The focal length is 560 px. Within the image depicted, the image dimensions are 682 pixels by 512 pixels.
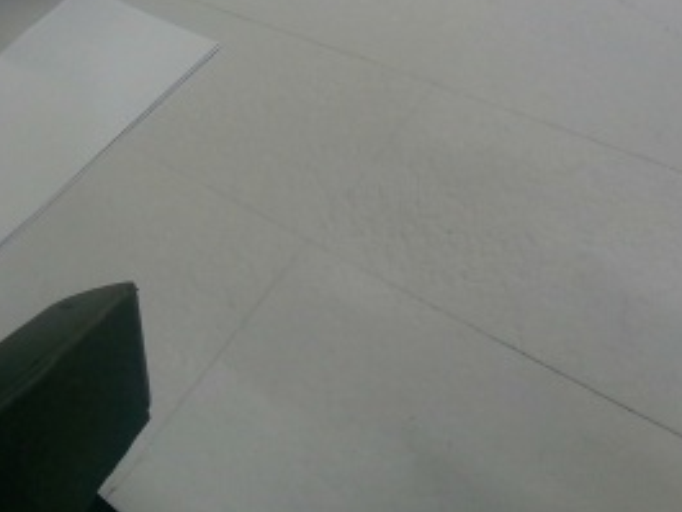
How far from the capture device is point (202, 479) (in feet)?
0.572

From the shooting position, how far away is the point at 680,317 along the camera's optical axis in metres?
0.172

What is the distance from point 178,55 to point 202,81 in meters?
0.025

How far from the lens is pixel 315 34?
0.274m

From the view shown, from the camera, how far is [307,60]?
0.869 ft

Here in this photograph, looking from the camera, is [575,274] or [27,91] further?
[27,91]

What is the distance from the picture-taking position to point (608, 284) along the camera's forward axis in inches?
7.18

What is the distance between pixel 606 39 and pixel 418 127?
0.093m

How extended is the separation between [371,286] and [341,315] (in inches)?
0.59

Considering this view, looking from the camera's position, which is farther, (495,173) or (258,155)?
(258,155)

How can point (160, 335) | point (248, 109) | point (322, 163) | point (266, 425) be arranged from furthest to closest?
point (248, 109), point (322, 163), point (160, 335), point (266, 425)

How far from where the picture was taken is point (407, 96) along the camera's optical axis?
0.242m

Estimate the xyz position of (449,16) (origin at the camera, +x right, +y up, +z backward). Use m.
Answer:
(0.052, 0.114, -0.265)

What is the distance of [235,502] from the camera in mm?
169

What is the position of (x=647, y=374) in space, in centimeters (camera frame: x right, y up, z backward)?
(9.4, -3.6, -16.5)

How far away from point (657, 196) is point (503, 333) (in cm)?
7.8

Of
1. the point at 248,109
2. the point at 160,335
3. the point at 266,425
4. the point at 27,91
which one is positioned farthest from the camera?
the point at 27,91

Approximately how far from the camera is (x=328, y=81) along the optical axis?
0.256m

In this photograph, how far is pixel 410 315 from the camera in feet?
0.622

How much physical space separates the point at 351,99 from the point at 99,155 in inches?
4.55

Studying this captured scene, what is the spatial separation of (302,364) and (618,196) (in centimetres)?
12.8

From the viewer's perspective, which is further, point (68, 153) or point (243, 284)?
point (68, 153)

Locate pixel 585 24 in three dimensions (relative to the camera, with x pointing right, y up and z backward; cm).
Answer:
(11.0, 10.4, -24.7)
